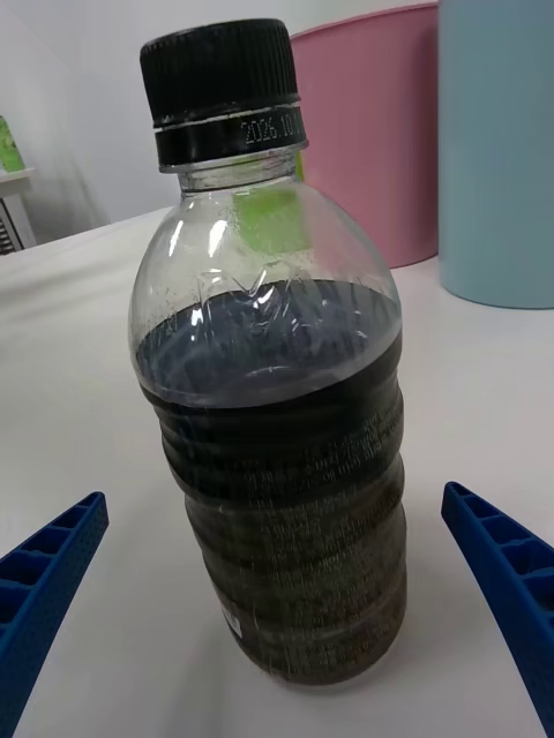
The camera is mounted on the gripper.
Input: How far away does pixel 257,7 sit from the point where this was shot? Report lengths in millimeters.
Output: 657
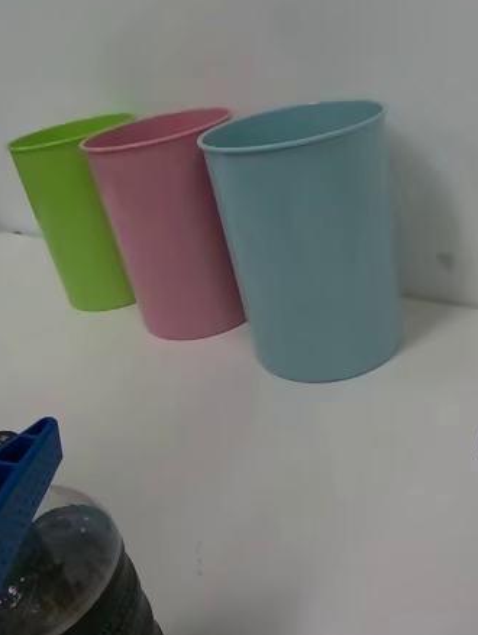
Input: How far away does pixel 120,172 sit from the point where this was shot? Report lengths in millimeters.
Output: 544
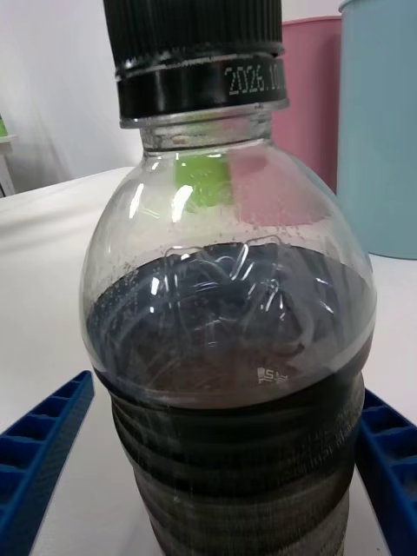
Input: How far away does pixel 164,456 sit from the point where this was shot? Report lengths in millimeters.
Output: 68
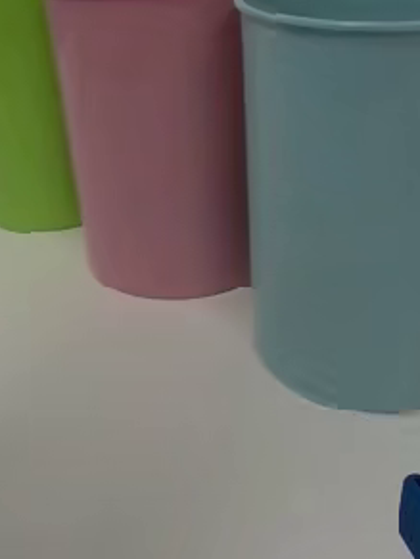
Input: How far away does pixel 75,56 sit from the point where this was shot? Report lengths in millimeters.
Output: 479
